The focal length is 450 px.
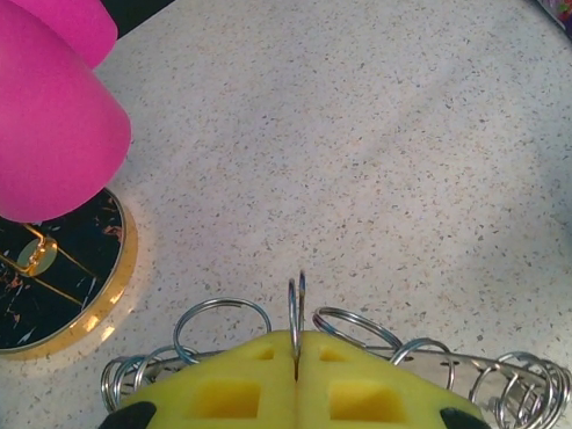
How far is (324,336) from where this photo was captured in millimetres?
88

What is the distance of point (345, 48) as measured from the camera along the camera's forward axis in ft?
1.48

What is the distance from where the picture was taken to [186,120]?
0.45 meters

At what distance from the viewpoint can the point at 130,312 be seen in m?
0.35

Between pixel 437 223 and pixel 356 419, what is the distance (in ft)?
0.91

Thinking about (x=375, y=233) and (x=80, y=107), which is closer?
(x=80, y=107)

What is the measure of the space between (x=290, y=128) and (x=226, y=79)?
0.345 feet

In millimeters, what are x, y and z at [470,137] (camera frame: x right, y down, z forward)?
(151, -63, 364)

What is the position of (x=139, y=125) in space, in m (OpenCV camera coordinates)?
(-0.149, -0.091, 0.458)

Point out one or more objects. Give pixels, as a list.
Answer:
- keyring (223,317)

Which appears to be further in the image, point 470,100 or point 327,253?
point 470,100

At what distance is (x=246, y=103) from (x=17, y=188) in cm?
26.9

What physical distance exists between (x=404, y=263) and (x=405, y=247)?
13 mm

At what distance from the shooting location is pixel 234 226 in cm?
36.9

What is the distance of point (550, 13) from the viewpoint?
0.41 metres

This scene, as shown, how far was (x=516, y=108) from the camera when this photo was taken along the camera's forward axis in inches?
14.52

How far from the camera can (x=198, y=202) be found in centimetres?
39.0

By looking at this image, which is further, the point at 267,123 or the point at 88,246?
the point at 267,123
